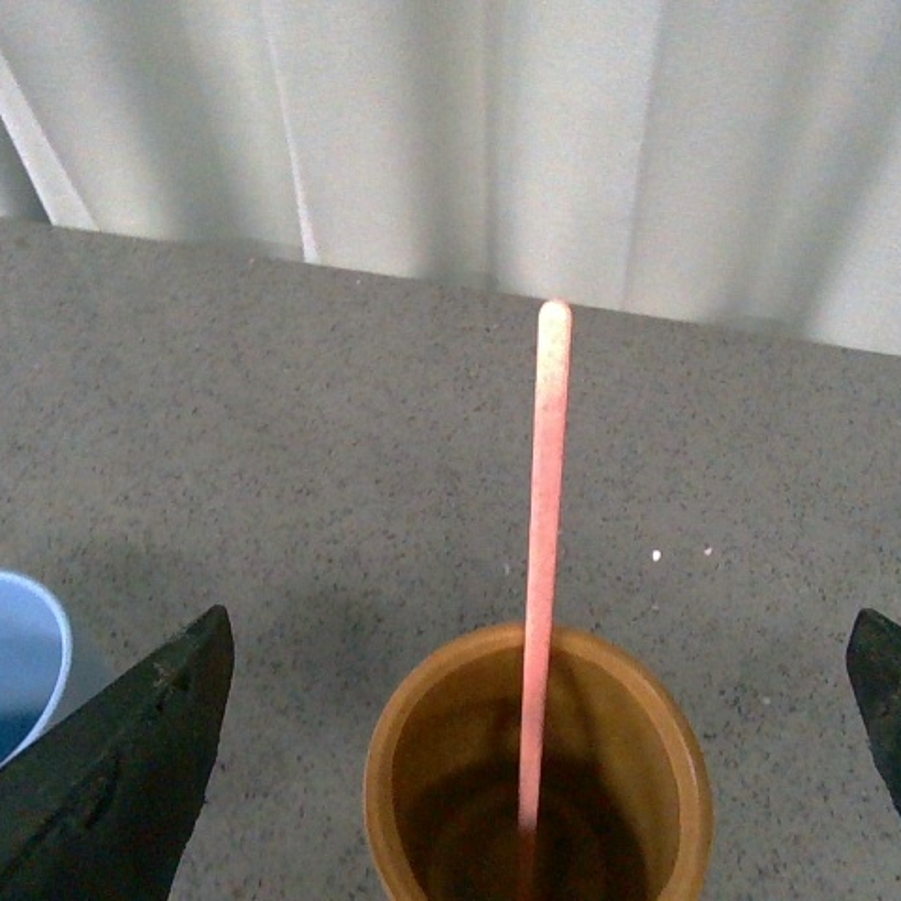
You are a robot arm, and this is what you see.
- vertical offset of the pink chopstick at (552, 357) from the tool axis in the gripper's own frame?
- Shift 0.9cm up to line up.
- From the wrist camera, does the pink chopstick at (552, 357) show up left or right of the gripper?
- Right, as far as I can tell.
- Forward gap along the approach axis between gripper tips and the pink chopstick at (552, 357)?
- 7.4cm forward.
